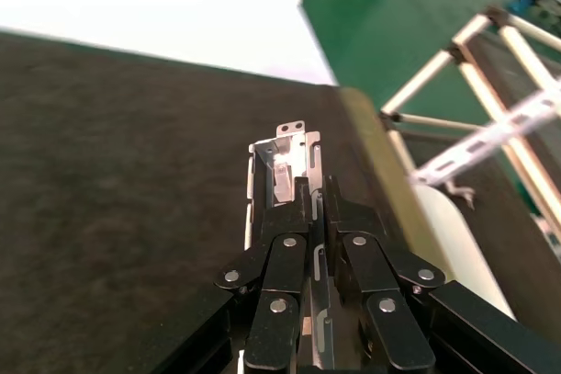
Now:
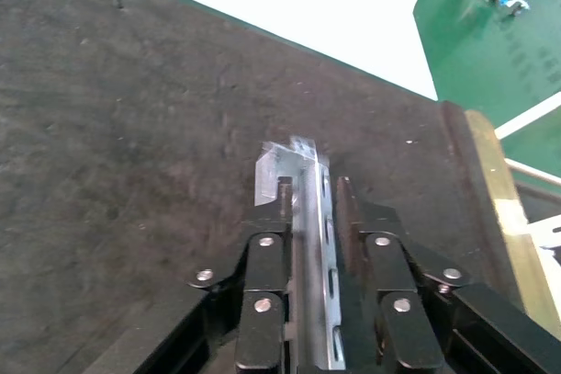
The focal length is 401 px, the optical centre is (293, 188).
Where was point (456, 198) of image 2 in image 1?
[340, 160]
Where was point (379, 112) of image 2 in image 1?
[265, 105]
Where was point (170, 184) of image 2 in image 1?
[104, 194]
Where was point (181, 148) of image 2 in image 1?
[107, 166]
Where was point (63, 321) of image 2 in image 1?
[47, 302]
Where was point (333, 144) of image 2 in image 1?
[229, 140]
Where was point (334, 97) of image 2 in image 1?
[225, 102]
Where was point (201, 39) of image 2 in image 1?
[105, 78]
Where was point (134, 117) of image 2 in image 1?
[64, 150]
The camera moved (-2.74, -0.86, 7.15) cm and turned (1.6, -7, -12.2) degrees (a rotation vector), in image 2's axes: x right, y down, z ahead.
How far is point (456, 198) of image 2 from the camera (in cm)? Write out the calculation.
Same point in image 1: (340, 160)
Lens distortion: small
Without the rotation = (340, 160) rotated by (-1.6, 7, 12.2) degrees = (394, 187)
Disparity in x = 394 - 456 = -62 px
Pixels from centre = 394 - 293 = 101 px
Depth = (focal length * move right - pixels from centre * move ahead) / disparity = (401 * (-2.74) - 101 * 7.15) / (-62) = (-1098.74 - 722.15) / (-62) = -1820.89 / (-62) = 29.4 cm
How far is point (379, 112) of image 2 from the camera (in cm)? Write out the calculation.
Same point in image 1: (265, 105)
Lens distortion: small
Without the rotation = (265, 105) rotated by (-1.6, 7, 12.2) degrees = (331, 118)
Disparity in x = 331 - 379 = -48 px
Pixels from centre = 331 - 293 = 38 px
Depth = (focal length * move right - pixels from centre * move ahead) / disparity = (401 * (-2.74) - 38 * 7.15) / (-48) = (-1098.74 - 271.7) / (-48) = -1370.44 / (-48) = 28.6 cm
